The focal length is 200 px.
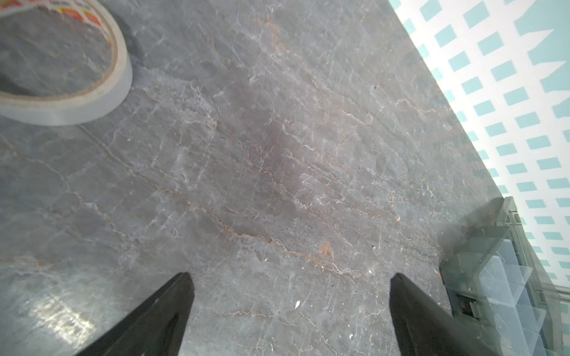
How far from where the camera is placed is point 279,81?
0.23m

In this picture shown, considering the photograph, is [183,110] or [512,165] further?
[512,165]

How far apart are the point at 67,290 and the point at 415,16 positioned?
0.64 m

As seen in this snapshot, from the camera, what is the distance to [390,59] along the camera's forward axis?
0.36m

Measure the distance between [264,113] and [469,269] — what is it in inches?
13.94

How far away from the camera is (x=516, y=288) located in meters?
0.32

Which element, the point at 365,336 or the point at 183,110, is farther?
the point at 365,336

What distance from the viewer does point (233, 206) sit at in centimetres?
18.3

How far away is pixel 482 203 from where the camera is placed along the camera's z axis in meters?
0.45

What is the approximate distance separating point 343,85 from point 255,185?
194 mm

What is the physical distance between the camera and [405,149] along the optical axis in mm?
336

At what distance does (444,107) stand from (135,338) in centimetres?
57.2

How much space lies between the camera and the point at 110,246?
138mm

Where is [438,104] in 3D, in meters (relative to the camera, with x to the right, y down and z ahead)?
(0.318, -0.135, 0.424)

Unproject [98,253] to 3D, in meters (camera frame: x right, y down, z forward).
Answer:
(-0.129, 0.051, 0.134)

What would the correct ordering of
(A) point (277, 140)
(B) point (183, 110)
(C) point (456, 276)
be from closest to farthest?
(B) point (183, 110)
(A) point (277, 140)
(C) point (456, 276)

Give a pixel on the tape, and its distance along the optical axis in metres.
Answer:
[117, 77], 0.139 metres

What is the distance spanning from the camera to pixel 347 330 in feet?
0.71
